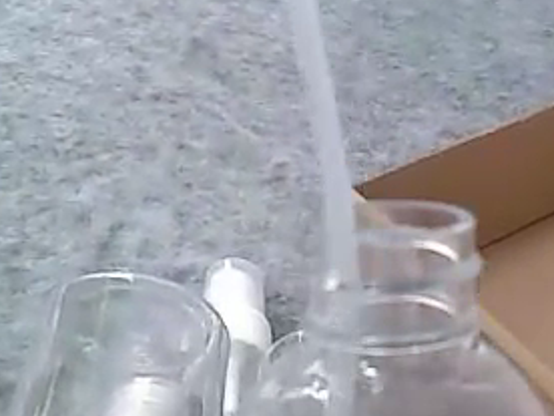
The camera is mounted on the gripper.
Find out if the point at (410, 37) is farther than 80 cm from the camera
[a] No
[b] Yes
a
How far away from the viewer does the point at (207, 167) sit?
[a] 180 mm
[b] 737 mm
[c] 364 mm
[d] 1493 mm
c
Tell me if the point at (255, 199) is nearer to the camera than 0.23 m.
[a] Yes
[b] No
b
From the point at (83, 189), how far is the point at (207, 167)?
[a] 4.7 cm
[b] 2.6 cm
a
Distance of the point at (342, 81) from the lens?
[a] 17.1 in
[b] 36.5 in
a
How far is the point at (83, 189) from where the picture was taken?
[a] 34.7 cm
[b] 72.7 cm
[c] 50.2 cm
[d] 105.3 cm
a
